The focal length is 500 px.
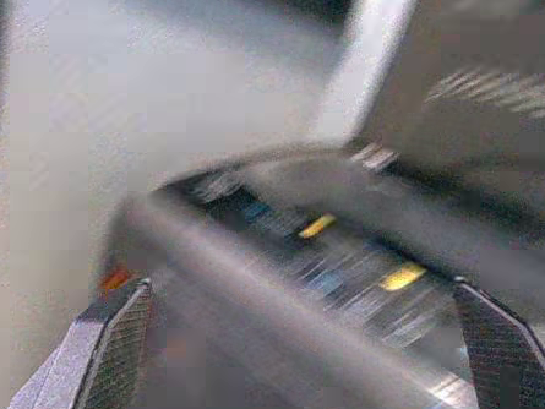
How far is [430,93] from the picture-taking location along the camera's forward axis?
0.632 m

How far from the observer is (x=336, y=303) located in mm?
321

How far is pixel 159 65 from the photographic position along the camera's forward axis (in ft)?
1.738

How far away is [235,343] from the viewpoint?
32.4 centimetres

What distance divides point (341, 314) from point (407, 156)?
0.383 metres

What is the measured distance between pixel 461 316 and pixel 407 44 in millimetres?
603

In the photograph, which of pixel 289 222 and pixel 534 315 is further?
pixel 289 222

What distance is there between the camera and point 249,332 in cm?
31.7

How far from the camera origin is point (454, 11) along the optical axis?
23.99 inches

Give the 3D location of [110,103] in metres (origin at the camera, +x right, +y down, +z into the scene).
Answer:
(-0.168, -0.105, 0.506)

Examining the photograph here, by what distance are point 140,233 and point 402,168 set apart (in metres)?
0.382

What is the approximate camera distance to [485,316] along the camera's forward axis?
99 mm

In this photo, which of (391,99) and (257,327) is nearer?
(257,327)

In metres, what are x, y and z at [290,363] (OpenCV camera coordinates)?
(0.011, 0.097, 0.300)

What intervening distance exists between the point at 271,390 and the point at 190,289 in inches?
3.49

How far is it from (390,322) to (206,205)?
0.163 meters

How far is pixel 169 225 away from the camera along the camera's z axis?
36.1 centimetres

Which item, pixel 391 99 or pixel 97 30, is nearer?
pixel 97 30

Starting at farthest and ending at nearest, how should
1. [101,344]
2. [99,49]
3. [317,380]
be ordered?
1. [99,49]
2. [317,380]
3. [101,344]

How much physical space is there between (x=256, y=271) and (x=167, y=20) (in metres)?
0.314

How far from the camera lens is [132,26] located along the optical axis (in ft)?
1.597

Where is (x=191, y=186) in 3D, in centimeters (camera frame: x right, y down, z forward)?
(-6.7, -1.4, 40.4)

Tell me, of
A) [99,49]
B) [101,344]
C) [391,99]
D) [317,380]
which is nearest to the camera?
[101,344]
